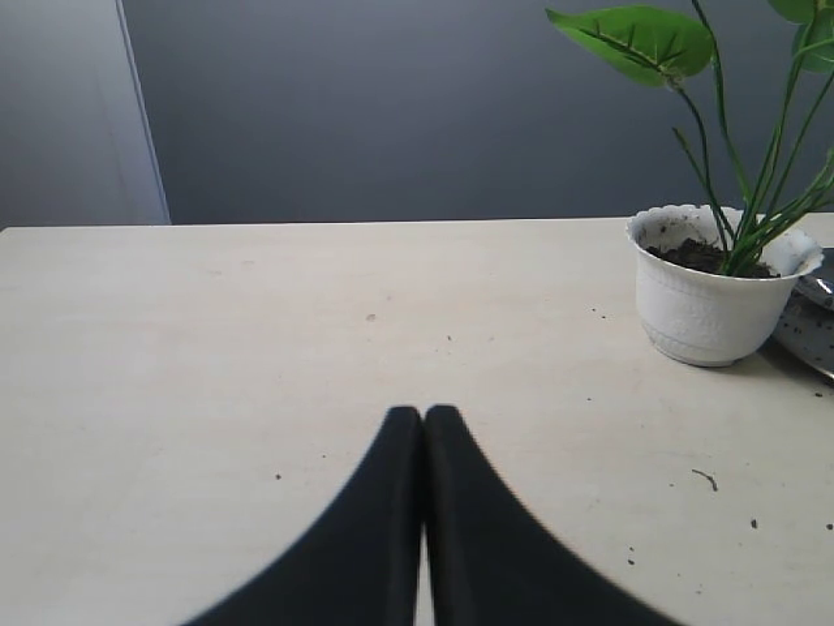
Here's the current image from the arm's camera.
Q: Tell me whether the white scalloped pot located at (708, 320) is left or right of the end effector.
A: Right
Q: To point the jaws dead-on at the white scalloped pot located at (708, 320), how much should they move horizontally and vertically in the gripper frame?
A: Right 205 millimeters / down 112 millimeters
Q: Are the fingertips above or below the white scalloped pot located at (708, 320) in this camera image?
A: Below
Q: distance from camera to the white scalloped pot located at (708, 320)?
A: 455 millimeters
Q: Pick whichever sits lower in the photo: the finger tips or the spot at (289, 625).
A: The spot at (289, 625)
